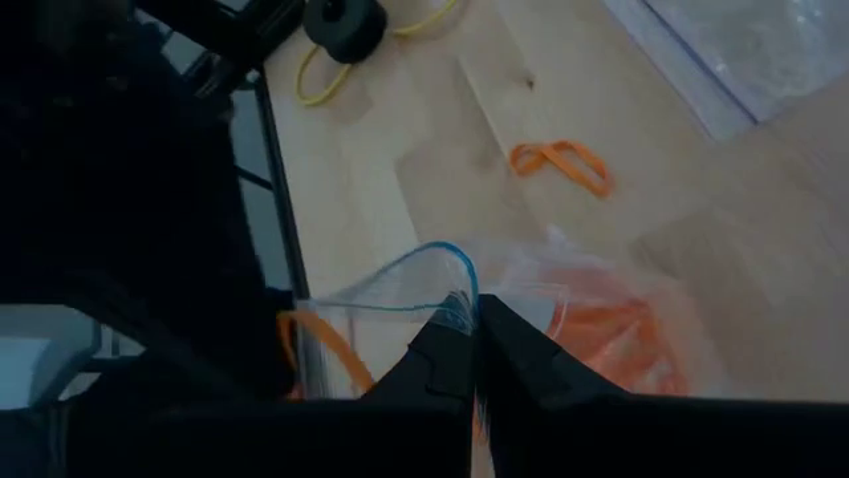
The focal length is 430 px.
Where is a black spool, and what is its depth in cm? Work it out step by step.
Location: (342, 21)
Edges: (307, 31), (384, 31)
Size in the image = 384 - 307 = 77 px
Real size ≈ 7.0 cm
Distance = focal length * real size / size in the image = 430 * 7.0 / 77 = 39.1 cm
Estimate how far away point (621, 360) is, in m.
0.238
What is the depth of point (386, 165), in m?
0.359
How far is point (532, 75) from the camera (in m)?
0.302
